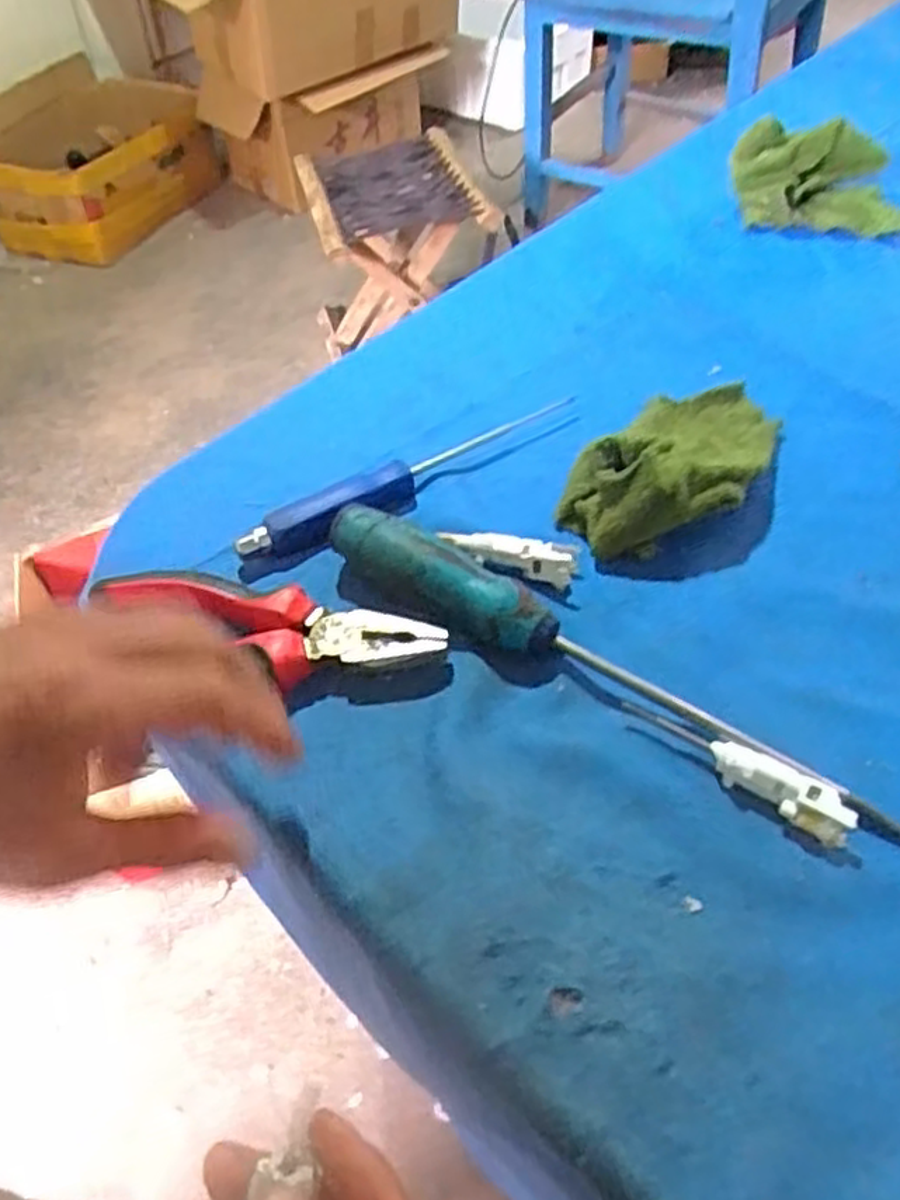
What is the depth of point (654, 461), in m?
0.41
